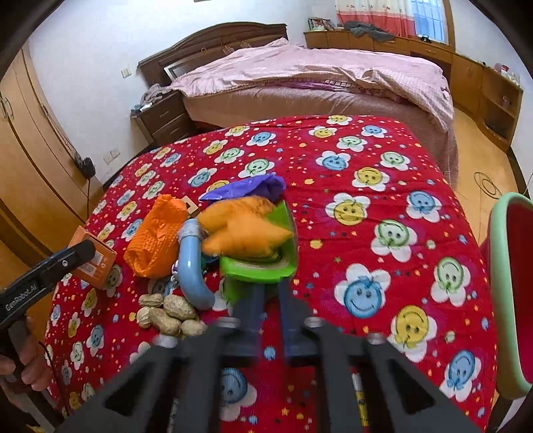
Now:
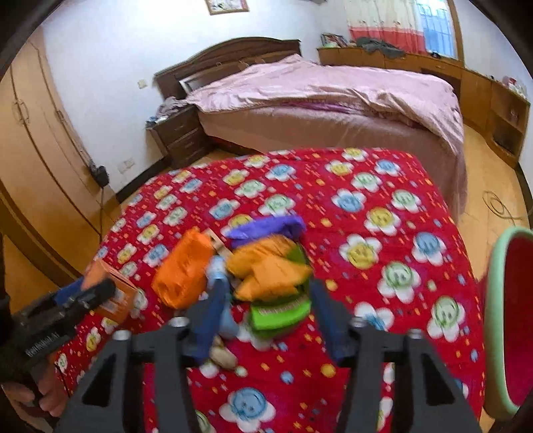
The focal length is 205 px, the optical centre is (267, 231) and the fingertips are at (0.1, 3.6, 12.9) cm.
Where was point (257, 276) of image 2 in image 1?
[229, 230]
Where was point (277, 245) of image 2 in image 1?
[254, 203]
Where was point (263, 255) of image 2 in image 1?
[237, 211]
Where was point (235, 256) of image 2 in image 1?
[207, 214]
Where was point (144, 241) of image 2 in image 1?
[122, 218]
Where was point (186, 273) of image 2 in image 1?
[157, 237]
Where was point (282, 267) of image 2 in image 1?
[258, 221]
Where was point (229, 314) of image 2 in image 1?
[201, 279]
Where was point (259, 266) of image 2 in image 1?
[233, 222]
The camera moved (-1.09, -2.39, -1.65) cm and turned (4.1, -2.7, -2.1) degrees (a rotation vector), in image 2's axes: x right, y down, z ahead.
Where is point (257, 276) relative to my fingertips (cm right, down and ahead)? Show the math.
Same point in image 1: (229, 230)
Lens distortion: small
Corrected for the turn = (229, 230) rotated by (-4.1, 2.7, 2.1) degrees = (239, 243)
Disparity in y = 243 - 276 = -33 px
Pixels from centre = 243 - 231 = 12 px
Depth = (focal length * move down - pixels from centre * move ahead) / disparity = (205 * (-2.39) - 12 * (-1.65)) / (-33) = (-489.95 - (-19.8)) / (-33) = -470.15 / (-33) = 14.2 cm
Right of the camera = (x - centre x) * depth / focal length = (257 - 267) * 14.2 / 205 = -0.7 cm
Down from the camera = (y - centre y) * depth / focal length = (276 - 231) * 14.2 / 205 = 3.1 cm
From the fingertips = (right, down, depth) - fingertips = (-0.7, 3.1, 14.2) - (0.1, 3.6, 12.9) = (-0.8, -0.5, 1.3) cm
Between the fingers? maybe
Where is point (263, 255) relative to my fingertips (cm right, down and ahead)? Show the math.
Same point in image 1: (237, 211)
Lens distortion: small
Corrected for the turn = (237, 211) rotated by (-4.1, 2.7, 2.1) degrees = (247, 225)
Disparity in y = 225 - 255 = -30 px
Pixels from centre = 225 - 231 = -6 px
Depth = (focal length * move down - pixels from centre * move ahead) / disparity = (205 * (-2.39) - (-6) * (-1.65)) / (-30) = (-489.95 - 9.9) / (-30) = -499.85 / (-30) = 16.7 cm
Right of the camera = (x - centre x) * depth / focal length = (263 - 267) * 16.7 / 205 = -0.3 cm
Down from the camera = (y - centre y) * depth / focal length = (255 - 231) * 16.7 / 205 = 2.0 cm
From the fingertips = (right, down, depth) - fingertips = (-0.3, 2.0, 16.7) - (0.1, 3.6, 12.9) = (-0.4, -1.6, 3.8) cm
Between the fingers? no
